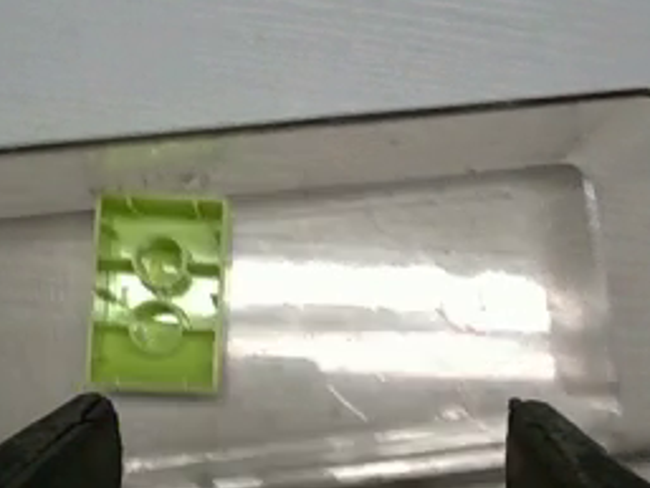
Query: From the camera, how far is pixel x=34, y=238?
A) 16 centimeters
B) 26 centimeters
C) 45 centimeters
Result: B
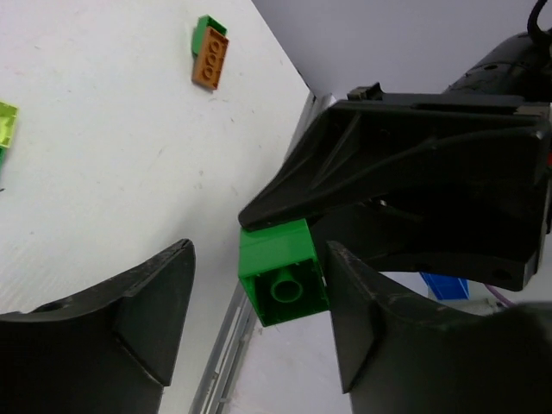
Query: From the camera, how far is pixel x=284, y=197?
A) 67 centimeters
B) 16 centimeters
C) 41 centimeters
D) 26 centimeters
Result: B
